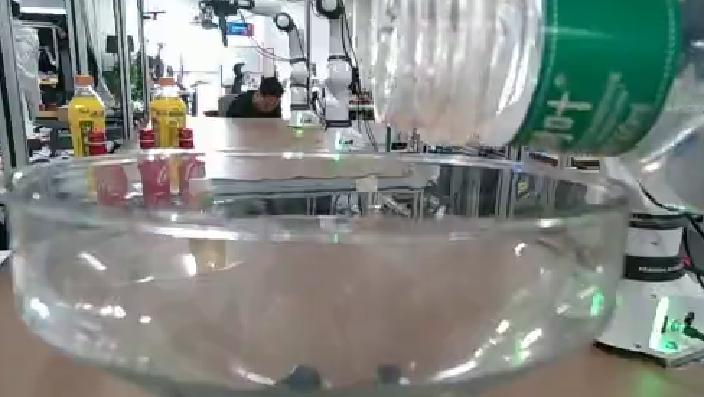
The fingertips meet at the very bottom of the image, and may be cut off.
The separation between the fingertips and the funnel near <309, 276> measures eight centimetres.
